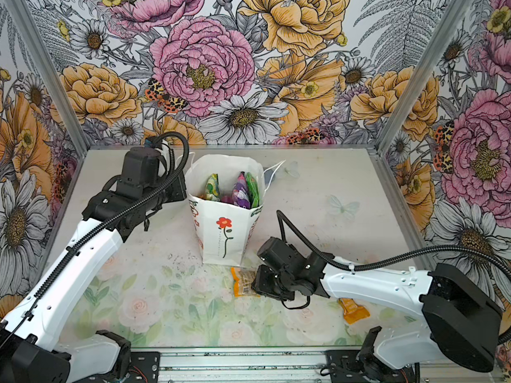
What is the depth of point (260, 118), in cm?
116.9
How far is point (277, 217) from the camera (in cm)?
72.9
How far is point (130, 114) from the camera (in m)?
1.14
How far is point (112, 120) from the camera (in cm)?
116.6
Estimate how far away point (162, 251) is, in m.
0.95
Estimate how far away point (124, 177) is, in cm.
55.4
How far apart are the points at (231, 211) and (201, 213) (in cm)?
7.5
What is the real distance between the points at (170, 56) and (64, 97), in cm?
39.6
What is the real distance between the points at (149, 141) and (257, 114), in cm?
59.6
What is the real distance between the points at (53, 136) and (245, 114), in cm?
66.6
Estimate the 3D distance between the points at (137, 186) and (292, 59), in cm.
70.2
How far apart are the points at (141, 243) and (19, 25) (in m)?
0.70
